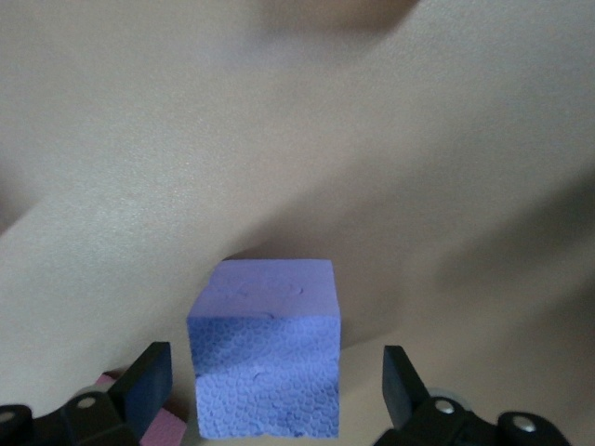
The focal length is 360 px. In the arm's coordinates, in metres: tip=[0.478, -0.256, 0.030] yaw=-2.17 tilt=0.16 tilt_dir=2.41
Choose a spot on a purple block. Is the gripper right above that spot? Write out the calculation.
Purple block: pixel (265, 363)
Going straight down, the gripper lands at: (277, 363)
Error right in the image ≈ -0.003 m
Error up in the image ≈ 0.015 m
Image right, in the arm's axes = (cos(yaw), sin(yaw)) = (cos(-2.17), sin(-2.17)) = (-0.564, -0.826)
Image up, in the arm's axes = (-sin(yaw), cos(yaw)) = (0.826, -0.564)
Move = error right × image right + error up × image up = -0.003 × (-0.564, -0.826) + 0.015 × (0.826, -0.564) = (0.014, -0.006) m
Goal = tip + move = (0.478, -0.256) + (0.014, -0.006) = (0.492, -0.262) m
Length of the move = √(0.014² + (-0.006)²) = 0.015 m
Lined up (within 0.02 m)? 0.015 < 0.02, so yes
